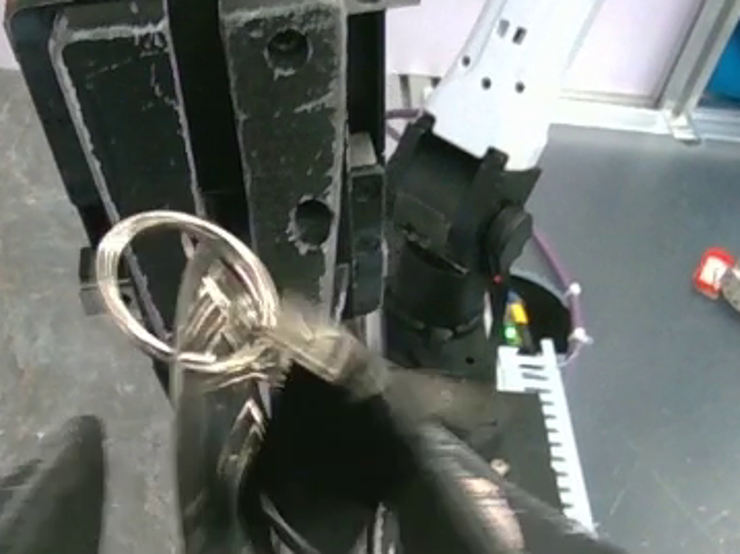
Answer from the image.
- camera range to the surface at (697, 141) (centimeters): 84.8
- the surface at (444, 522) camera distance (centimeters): 11.0
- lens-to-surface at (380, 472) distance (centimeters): 15.0
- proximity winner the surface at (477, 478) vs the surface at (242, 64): surface at (477, 478)
